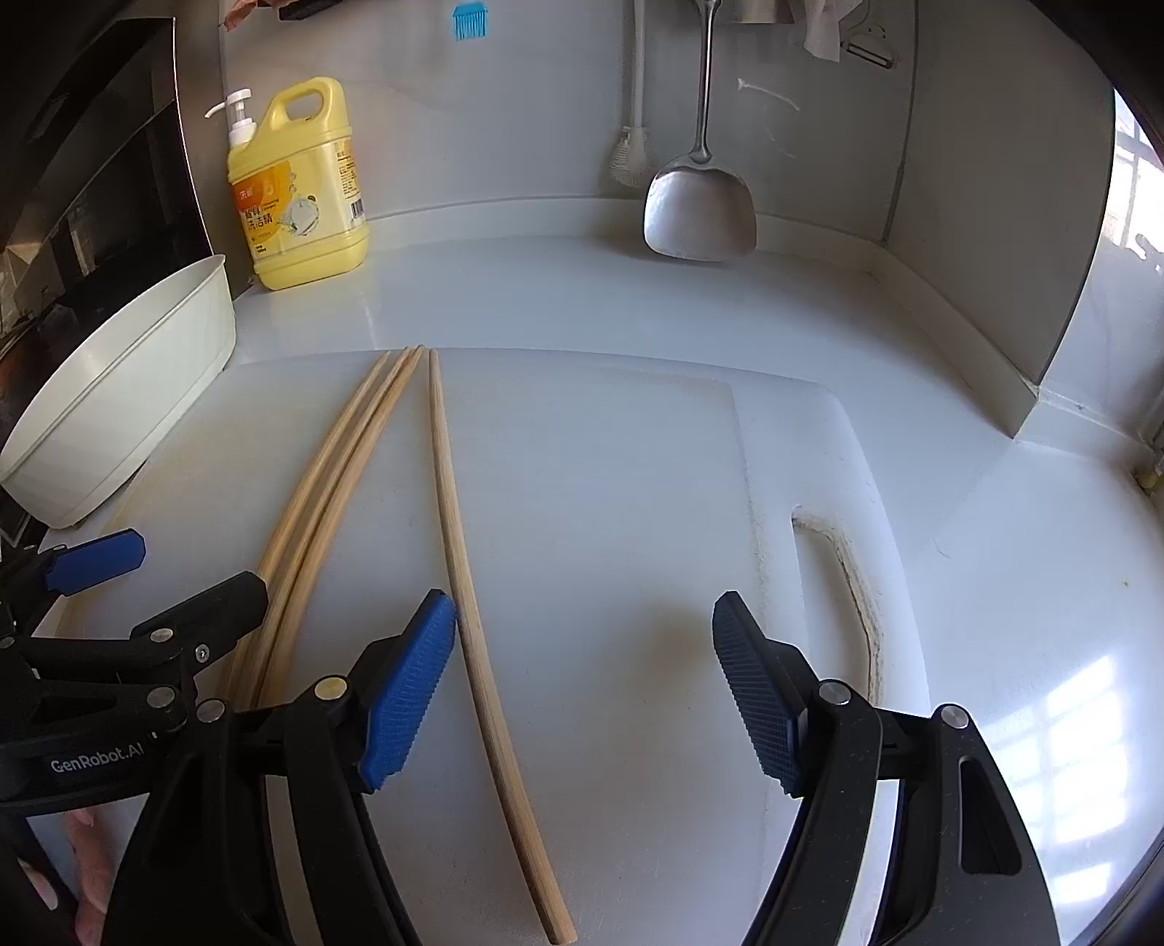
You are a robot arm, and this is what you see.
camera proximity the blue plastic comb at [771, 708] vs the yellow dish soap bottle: blue plastic comb
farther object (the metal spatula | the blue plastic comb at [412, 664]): metal spatula
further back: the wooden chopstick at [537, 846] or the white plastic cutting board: white plastic cutting board
